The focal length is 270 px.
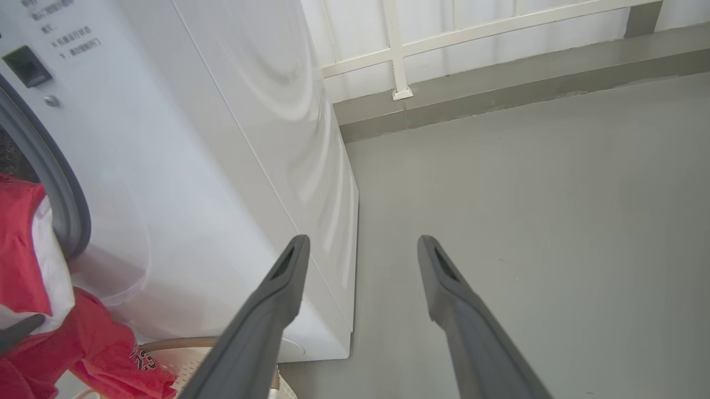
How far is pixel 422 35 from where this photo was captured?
983 mm

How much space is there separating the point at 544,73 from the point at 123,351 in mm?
1305

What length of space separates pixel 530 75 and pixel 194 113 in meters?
1.144

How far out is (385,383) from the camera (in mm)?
421

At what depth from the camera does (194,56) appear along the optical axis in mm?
186

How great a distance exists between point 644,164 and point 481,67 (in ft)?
2.404

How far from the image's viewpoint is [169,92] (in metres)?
0.164

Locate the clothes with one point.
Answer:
(33, 261)

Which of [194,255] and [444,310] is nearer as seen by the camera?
[444,310]

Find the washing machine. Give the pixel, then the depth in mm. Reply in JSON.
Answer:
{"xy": [194, 165], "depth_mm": 195}

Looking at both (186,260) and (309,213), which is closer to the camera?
(186,260)

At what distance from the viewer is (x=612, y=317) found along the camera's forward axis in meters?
0.401

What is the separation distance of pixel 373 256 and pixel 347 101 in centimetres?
84.5

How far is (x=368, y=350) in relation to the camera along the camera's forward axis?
464mm

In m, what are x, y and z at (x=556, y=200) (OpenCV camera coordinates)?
(0.445, -0.051, 0.593)

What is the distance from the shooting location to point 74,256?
0.305 metres

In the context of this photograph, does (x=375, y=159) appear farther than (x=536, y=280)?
Yes

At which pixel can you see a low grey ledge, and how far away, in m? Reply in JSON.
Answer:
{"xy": [498, 83], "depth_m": 0.957}

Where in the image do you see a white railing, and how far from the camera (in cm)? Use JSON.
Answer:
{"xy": [396, 49], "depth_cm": 97.6}

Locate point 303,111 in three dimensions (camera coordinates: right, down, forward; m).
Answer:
(-0.078, -0.167, 0.405)

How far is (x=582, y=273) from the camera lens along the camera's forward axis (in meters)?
0.461
